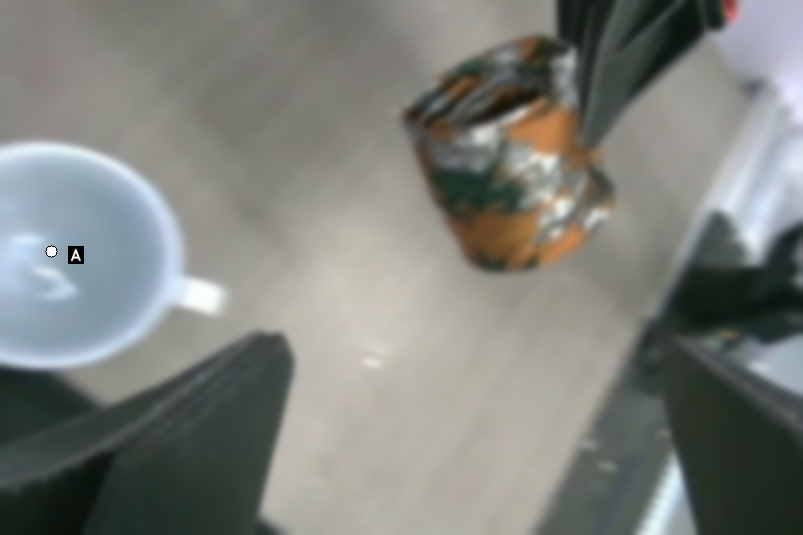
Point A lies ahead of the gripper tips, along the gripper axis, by 11 cm.
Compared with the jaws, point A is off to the left.
